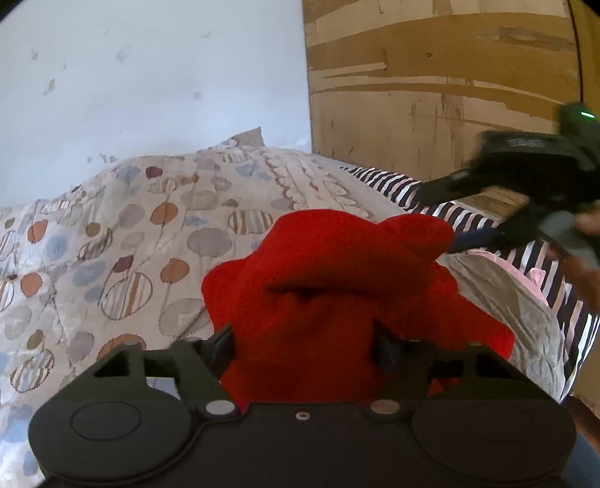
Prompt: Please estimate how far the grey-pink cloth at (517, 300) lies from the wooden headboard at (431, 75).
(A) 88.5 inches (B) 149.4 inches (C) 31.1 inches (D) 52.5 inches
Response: C

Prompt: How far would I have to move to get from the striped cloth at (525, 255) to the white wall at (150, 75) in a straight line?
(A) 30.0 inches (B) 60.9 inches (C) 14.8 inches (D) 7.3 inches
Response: B

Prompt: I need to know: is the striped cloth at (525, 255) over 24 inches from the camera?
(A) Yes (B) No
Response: B

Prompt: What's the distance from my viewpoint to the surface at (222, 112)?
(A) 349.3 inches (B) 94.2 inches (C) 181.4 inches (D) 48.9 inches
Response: D

